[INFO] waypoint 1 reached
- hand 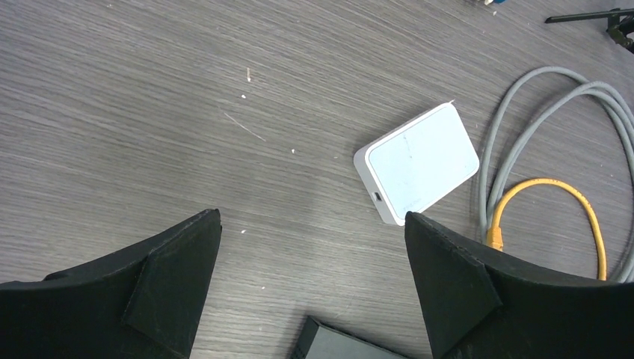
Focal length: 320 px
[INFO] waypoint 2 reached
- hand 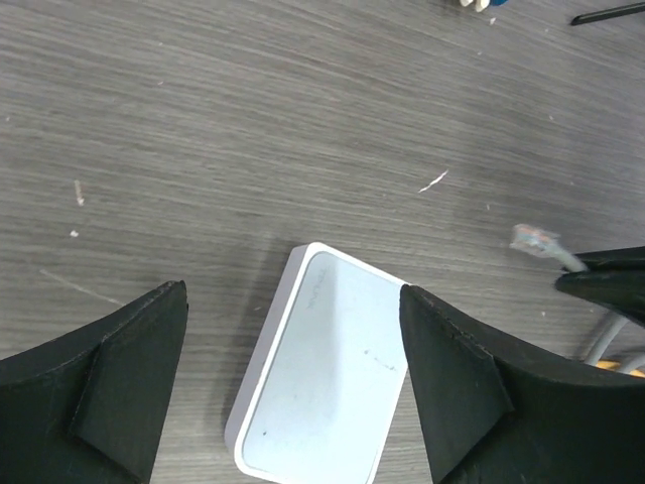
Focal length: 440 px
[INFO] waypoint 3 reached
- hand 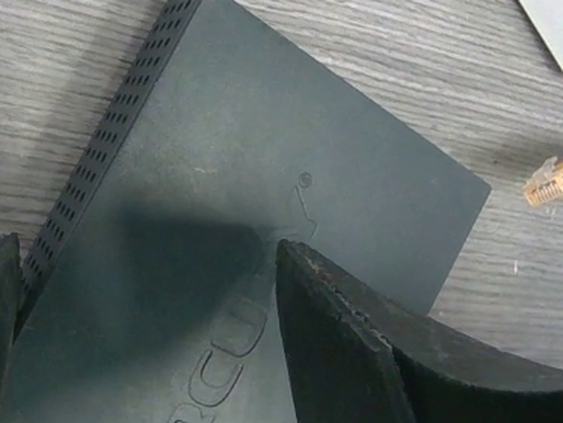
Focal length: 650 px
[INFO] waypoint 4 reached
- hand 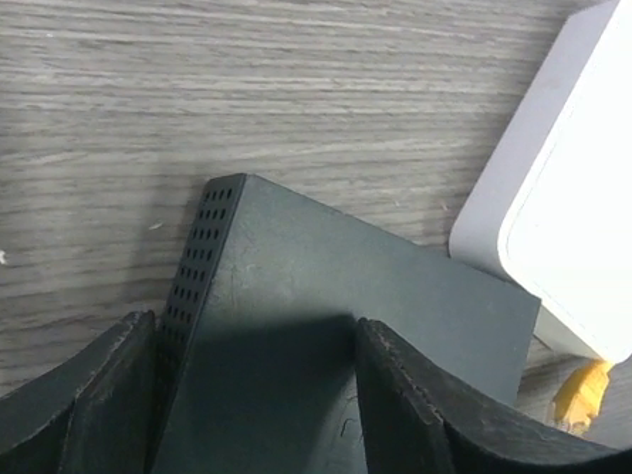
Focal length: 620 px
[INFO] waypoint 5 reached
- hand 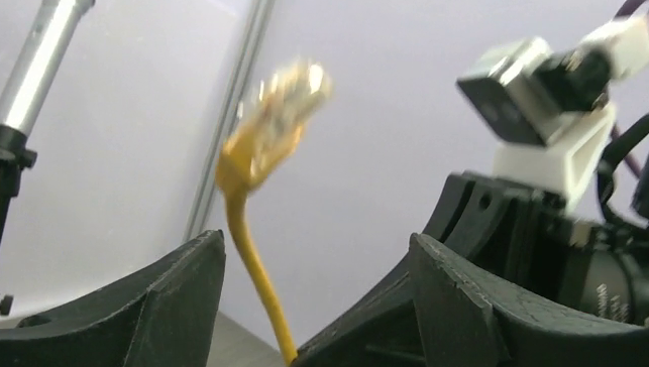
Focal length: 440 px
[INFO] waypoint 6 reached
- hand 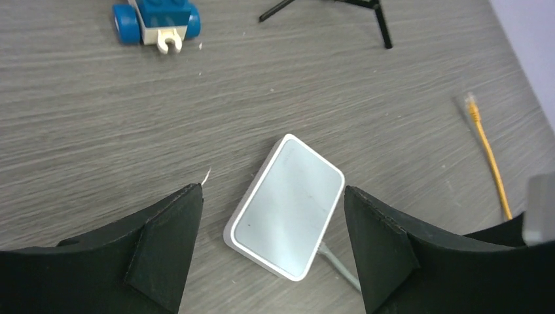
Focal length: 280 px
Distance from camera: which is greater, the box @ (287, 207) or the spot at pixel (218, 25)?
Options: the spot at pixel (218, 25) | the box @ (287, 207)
the spot at pixel (218, 25)
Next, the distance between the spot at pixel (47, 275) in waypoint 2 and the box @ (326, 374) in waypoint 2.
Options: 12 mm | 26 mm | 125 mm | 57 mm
125 mm
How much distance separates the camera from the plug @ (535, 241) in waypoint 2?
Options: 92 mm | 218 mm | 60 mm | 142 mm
218 mm
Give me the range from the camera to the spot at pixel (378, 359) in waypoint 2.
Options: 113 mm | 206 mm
206 mm
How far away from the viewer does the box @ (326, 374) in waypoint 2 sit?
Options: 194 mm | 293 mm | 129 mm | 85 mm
194 mm
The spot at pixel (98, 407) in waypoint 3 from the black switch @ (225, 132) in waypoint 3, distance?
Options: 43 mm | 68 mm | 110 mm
68 mm
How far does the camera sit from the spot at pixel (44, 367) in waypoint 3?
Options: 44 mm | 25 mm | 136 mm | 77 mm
136 mm
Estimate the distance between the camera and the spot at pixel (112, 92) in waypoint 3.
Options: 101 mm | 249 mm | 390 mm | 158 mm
158 mm
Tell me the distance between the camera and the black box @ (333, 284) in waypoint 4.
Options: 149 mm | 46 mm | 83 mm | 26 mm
149 mm
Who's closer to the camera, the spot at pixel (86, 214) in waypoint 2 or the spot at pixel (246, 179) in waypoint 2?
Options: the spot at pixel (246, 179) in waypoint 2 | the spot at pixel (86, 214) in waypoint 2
the spot at pixel (86, 214) in waypoint 2
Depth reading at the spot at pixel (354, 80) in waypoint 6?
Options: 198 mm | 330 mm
330 mm
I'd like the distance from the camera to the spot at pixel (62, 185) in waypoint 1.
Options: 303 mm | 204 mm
204 mm
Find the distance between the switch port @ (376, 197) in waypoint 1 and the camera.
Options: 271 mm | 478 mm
271 mm
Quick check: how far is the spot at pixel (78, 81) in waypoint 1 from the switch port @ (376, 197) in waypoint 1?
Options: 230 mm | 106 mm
230 mm
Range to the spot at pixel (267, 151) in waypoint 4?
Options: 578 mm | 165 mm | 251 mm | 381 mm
165 mm
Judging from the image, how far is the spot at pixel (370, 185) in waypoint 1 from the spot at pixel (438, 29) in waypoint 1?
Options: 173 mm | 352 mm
173 mm
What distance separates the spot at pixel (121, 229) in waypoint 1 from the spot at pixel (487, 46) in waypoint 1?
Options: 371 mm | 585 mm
371 mm
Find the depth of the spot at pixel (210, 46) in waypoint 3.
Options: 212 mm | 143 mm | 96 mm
143 mm
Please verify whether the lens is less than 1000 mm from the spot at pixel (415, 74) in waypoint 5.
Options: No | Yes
Yes
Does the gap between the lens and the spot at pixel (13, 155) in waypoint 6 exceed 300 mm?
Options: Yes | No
No
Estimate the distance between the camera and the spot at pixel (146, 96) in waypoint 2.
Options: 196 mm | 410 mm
196 mm
